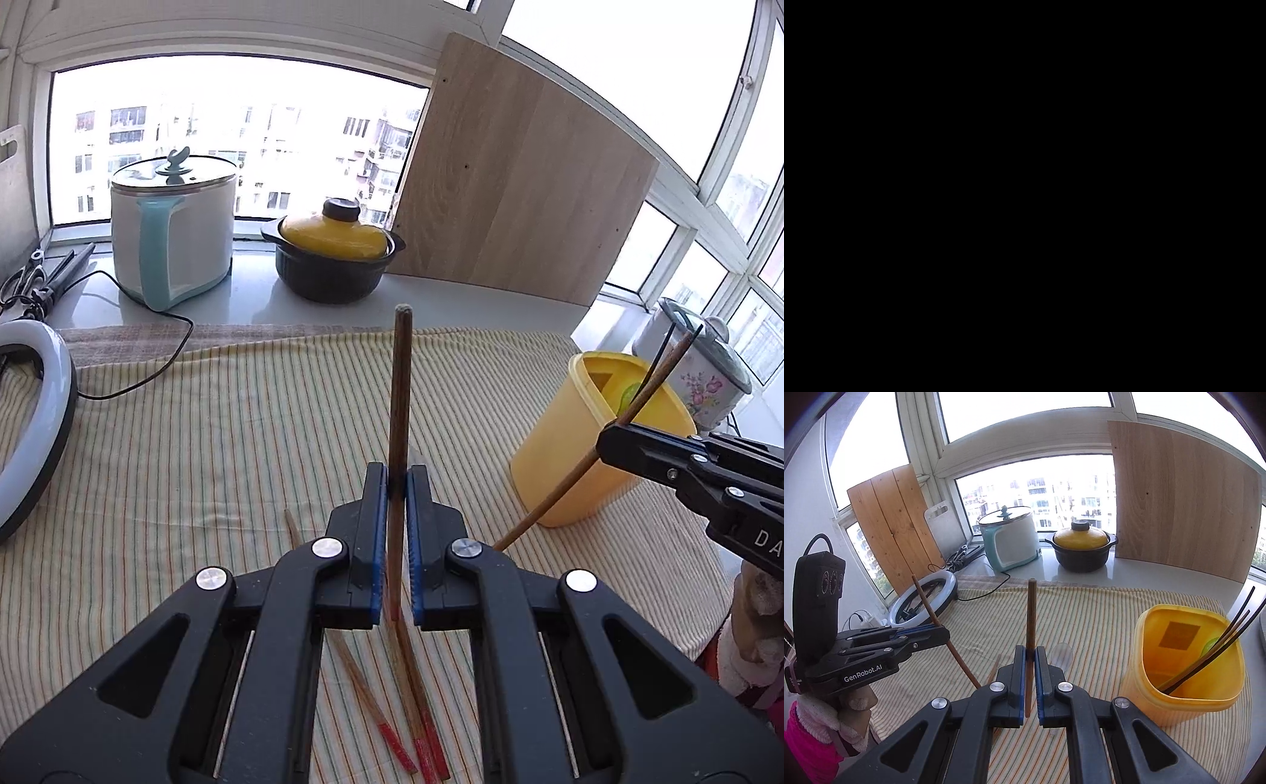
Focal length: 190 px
- range to the surface at <1126, 609> (inches): 13.7
- estimated depth of the surface at <891, 536> (inches): 17.8
- nearest pick (the surface at <1018, 602>, the surface at <944, 686>): surface at <944, 686>
